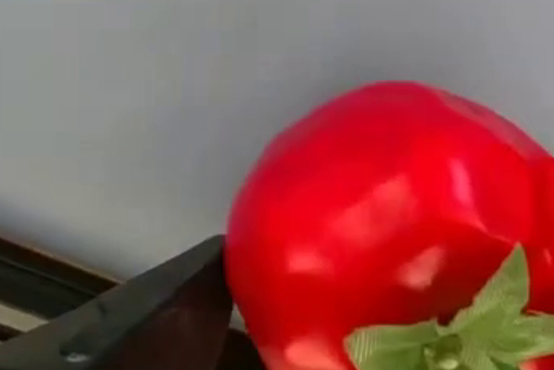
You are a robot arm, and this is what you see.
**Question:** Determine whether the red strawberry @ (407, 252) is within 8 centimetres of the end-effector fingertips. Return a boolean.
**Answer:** true

